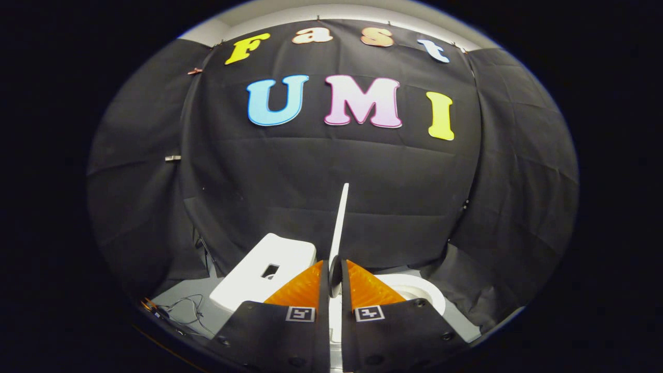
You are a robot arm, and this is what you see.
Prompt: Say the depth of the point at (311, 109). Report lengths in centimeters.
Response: About 74.2 cm.

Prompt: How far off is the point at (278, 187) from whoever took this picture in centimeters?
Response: About 88.3 cm.

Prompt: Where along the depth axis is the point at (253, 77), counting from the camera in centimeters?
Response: About 66.6 cm.

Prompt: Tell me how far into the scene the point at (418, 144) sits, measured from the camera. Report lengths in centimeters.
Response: About 76.8 cm.

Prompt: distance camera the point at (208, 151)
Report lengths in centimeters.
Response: About 81.7 cm.

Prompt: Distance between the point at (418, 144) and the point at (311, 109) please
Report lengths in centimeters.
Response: About 58.1 cm.

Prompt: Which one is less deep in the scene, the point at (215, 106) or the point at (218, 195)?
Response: The point at (215, 106).

